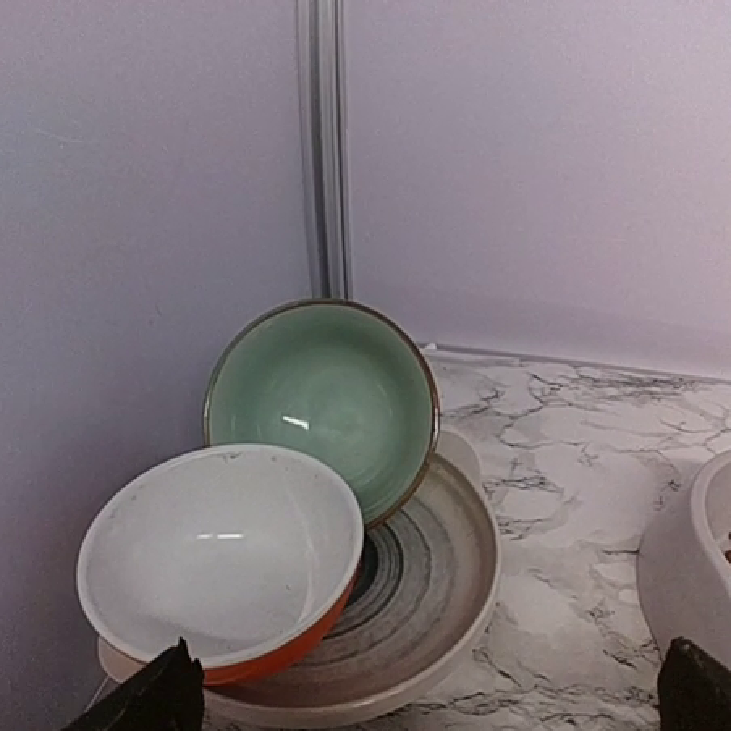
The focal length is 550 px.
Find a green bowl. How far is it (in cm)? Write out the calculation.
Location: (322, 379)
Edges: (229, 346), (432, 450)
Size in pixels = √((432 - 229)² + (450 - 346)²) = 228 px
True size ≈ 11.6 cm
Distance from the camera = focal length × true size / size in pixels = 550 × 11.6 / 228 = 28.0 cm
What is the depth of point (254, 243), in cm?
37.7
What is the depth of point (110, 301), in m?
0.241
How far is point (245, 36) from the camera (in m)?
0.307
